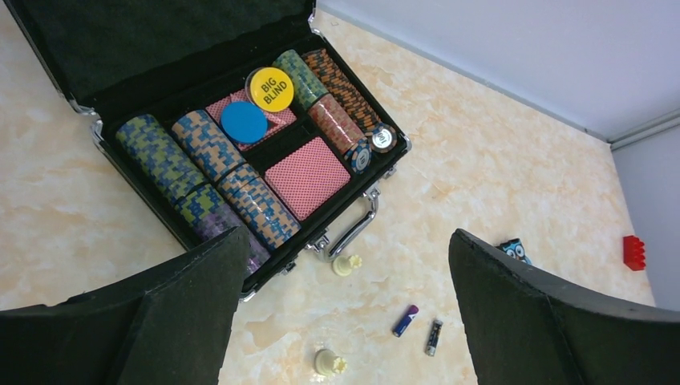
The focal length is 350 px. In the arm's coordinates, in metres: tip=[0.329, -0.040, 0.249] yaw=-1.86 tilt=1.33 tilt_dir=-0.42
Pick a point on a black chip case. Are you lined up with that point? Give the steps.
Black chip case: pixel (160, 48)
Going straight down, the gripper lands at: (238, 300)
Error right in the picture: about -0.114 m
Error up in the picture: about 0.213 m
Picture right, in the arm's axes = (cos(yaw), sin(yaw)) = (cos(-1.86), sin(-1.86)) = (-0.285, -0.958)
Picture up, in the arm's axes = (-sin(yaw), cos(yaw)) = (0.958, -0.285)
Move = error right * picture right + error up * picture up = -0.114 * (-0.285, -0.958) + 0.213 * (0.958, -0.285) = (0.237, 0.049) m
Target = tip + move = (0.329, -0.040) + (0.237, 0.049) = (0.566, 0.009) m
Distance to move = sqrt(0.237^2 + 0.049^2) = 0.242 m
Lined up (within 0.02 m)? 0.242 >= 0.02, so no
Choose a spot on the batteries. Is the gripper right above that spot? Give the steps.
Batteries: pixel (406, 320)
Going straight down, the gripper lands at: (238, 300)
Error right in the picture: about 0.194 m
Error up in the picture: about -0.012 m
Picture right, in the arm's axes = (cos(yaw), sin(yaw)) = (cos(-1.86), sin(-1.86)) = (-0.285, -0.958)
Picture up, in the arm's axes = (-sin(yaw), cos(yaw)) = (0.958, -0.285)
Move = error right * picture right + error up * picture up = 0.194 * (-0.285, -0.958) + (-0.012) * (0.958, -0.285) = (-0.067, -0.182) m
Target = tip + move = (0.329, -0.040) + (-0.067, -0.182) = (0.262, -0.222) m
Distance to move = sqrt((-0.067)^2 + (-0.182)^2) = 0.194 m
Lined up (within 0.02 m)? 0.194 >= 0.02, so no
